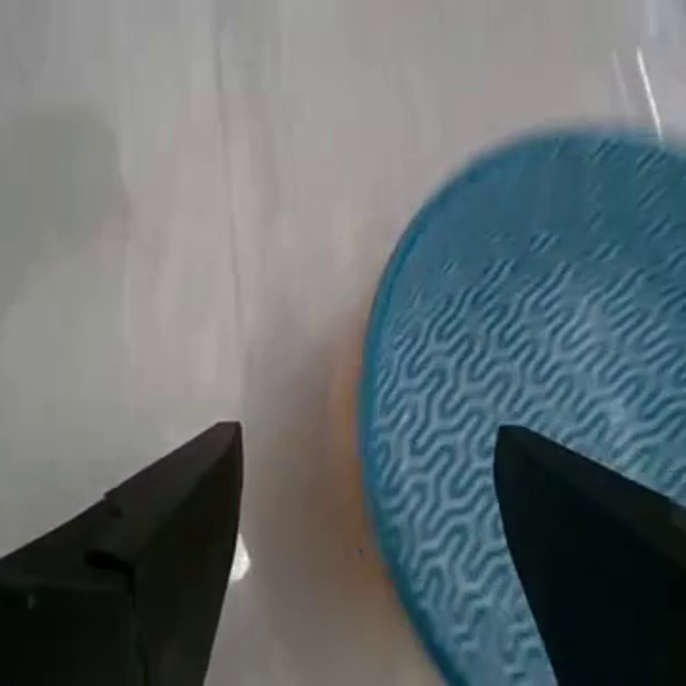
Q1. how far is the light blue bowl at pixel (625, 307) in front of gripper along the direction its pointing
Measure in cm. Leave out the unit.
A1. 7.2

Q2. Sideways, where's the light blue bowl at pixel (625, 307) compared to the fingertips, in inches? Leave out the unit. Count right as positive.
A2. 3.2

